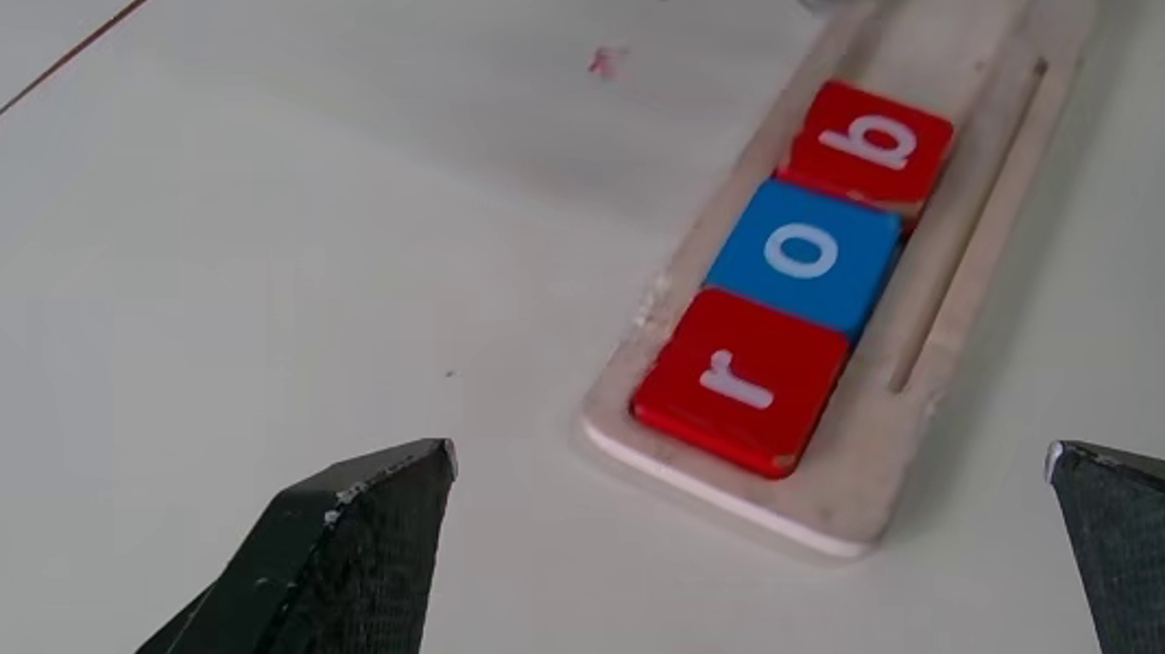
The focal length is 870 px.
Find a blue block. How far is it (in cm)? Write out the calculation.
Location: (810, 256)
Opposite edges: (735, 225), (884, 280)
Span in the image = √((884 − 735)² + (280 − 225)²) = 159 px
Actual span ≈ 3.2 cm
Distance from the camera = focal length × actual span / span in the image = 870 × 3.2 / 159 = 17.5 cm
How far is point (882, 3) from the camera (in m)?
0.22
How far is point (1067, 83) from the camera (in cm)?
20.3
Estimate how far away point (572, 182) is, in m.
0.20
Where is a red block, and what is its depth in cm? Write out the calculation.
Location: (742, 380)
Opposite edges: (665, 346), (821, 413)
Span in the image = √((821 − 665)² + (413 − 346)²) = 170 px
Actual span ≈ 3.2 cm
Distance from the camera = focal length × actual span / span in the image = 870 × 3.2 / 170 = 16.4 cm
